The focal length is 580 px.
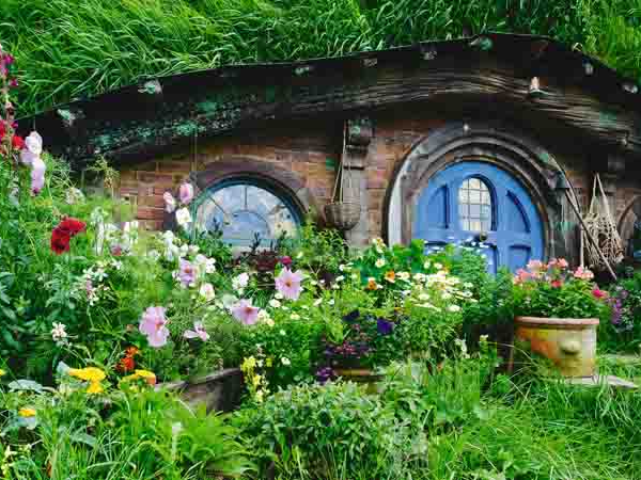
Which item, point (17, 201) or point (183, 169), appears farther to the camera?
point (183, 169)

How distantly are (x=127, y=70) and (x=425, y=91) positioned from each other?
123 inches

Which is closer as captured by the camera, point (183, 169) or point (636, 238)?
point (183, 169)

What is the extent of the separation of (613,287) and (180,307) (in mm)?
5343

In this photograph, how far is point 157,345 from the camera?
9.12ft

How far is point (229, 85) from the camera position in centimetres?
560

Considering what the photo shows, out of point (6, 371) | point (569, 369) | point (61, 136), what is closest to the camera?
point (6, 371)

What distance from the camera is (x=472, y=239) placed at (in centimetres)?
699

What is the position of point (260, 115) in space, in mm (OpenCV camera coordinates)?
(-603, -1240, 5774)

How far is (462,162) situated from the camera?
707 cm

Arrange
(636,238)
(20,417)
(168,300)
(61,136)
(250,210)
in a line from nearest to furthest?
(20,417) → (168,300) → (61,136) → (250,210) → (636,238)

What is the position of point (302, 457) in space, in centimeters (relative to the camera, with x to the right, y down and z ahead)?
(-8, 97, 259)

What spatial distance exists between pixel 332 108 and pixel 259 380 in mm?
3592

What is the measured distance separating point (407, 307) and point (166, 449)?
2.03 metres

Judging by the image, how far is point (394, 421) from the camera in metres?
2.89

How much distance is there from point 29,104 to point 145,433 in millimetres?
4241

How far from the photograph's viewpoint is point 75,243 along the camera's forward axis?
3209 millimetres

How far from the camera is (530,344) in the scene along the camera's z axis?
4.28 m

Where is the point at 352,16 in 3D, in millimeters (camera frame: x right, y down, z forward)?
(363, -2606, 6800)

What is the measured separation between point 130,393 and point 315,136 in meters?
4.40

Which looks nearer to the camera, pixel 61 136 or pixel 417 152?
pixel 61 136

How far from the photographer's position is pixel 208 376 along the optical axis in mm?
3143

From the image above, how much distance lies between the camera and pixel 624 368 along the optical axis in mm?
4767
